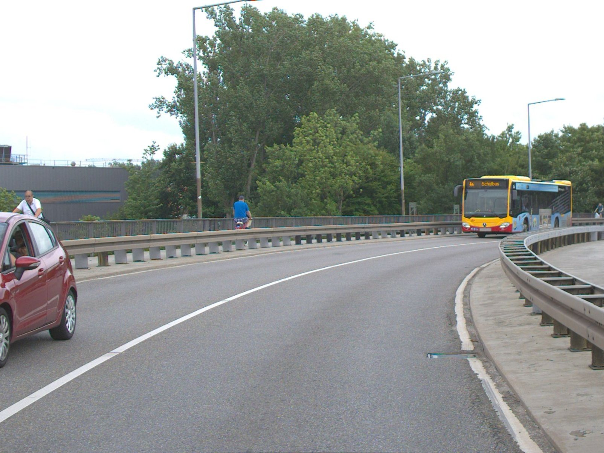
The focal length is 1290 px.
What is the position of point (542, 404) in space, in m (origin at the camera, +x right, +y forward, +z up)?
(1.75, 9.44, -1.29)

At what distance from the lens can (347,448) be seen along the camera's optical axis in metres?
8.05

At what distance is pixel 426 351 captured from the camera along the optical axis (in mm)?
13474

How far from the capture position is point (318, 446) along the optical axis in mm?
8175

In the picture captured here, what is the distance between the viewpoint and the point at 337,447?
806cm

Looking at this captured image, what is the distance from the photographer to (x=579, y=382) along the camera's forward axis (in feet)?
33.8

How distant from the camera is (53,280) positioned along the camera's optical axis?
1303cm

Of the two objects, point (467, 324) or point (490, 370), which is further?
point (467, 324)

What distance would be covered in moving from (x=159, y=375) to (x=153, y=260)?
2042 centimetres

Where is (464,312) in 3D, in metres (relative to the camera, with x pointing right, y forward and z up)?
(2.25, 17.98, -1.18)

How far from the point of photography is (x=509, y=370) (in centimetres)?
1166

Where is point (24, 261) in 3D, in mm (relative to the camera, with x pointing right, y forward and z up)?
(-2696, 12572, -341)

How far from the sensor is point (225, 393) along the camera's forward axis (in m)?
10.2

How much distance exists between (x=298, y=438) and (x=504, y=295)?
12055 millimetres

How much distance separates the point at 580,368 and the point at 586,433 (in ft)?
9.95

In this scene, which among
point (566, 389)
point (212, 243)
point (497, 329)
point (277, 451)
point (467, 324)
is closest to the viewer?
point (277, 451)

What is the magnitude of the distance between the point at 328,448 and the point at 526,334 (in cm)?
669

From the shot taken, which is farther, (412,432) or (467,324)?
(467,324)

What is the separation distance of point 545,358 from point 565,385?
1796 millimetres

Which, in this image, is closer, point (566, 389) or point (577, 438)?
point (577, 438)

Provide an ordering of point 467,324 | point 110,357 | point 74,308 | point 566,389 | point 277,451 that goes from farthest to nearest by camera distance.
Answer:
point 467,324 > point 74,308 > point 110,357 > point 566,389 > point 277,451

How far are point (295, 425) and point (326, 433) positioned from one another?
1.51 ft

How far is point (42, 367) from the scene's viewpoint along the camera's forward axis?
11.9 m
